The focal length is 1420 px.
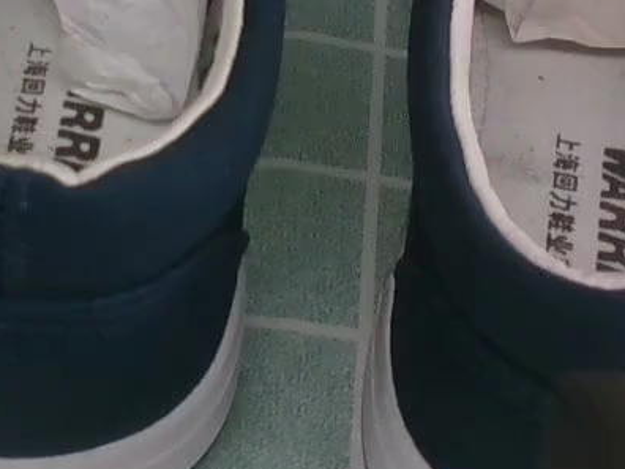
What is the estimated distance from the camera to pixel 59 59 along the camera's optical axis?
26.9 cm

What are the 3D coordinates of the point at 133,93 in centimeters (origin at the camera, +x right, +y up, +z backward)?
(-3.4, 2.6, -26.6)

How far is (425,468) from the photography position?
22.6 centimetres

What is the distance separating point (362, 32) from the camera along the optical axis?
33.0 centimetres

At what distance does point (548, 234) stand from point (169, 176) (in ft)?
0.295

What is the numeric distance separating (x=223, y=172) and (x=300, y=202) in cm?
8.5

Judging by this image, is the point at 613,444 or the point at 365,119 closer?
the point at 613,444

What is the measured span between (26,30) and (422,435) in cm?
11.0

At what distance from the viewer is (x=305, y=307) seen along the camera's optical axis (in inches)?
10.92

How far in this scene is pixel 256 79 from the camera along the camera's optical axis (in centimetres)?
22.3

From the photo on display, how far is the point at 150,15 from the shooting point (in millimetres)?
276

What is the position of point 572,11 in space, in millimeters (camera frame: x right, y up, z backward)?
(54, 47, -302)

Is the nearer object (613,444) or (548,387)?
(613,444)

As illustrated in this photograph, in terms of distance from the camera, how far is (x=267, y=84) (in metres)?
0.225

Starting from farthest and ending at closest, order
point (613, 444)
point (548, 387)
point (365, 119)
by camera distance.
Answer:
1. point (365, 119)
2. point (548, 387)
3. point (613, 444)

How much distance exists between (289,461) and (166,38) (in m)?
0.083

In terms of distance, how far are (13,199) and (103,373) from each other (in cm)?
3.7

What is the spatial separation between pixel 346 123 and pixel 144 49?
0.185ft

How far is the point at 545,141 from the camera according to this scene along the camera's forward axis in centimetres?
28.1

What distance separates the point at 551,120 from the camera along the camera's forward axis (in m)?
0.285

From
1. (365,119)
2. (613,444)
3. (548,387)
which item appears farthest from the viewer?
(365,119)

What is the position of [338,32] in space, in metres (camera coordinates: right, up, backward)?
(0.006, 0.047, -0.329)
